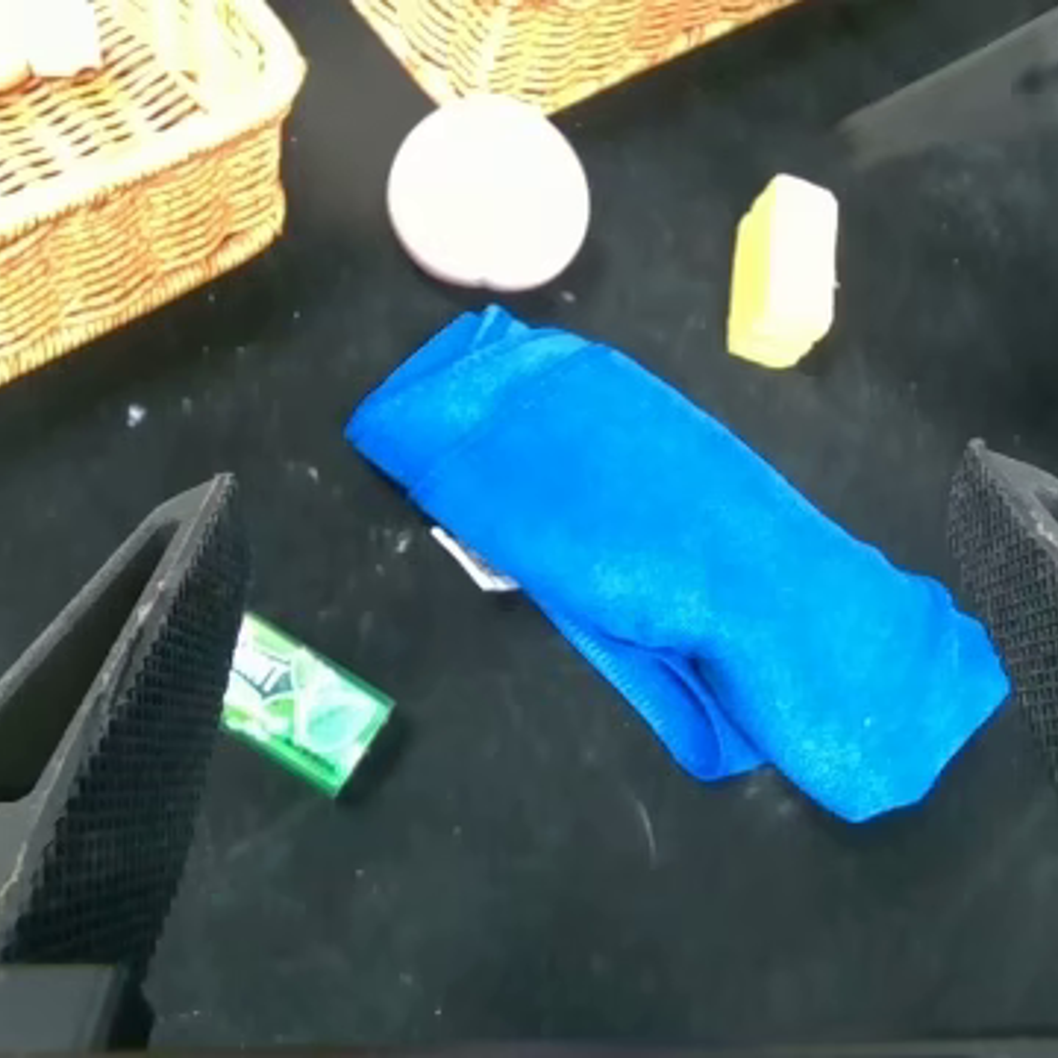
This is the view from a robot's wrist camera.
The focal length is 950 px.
* **the blue towel distance to camera:** 26 centimetres
* **the green pack range from camera:** 26 centimetres
* **the blue towel actual length:** 20 centimetres
* **the blue towel located at (792, 656) / the green pack located at (301, 706) distance:** 13 centimetres
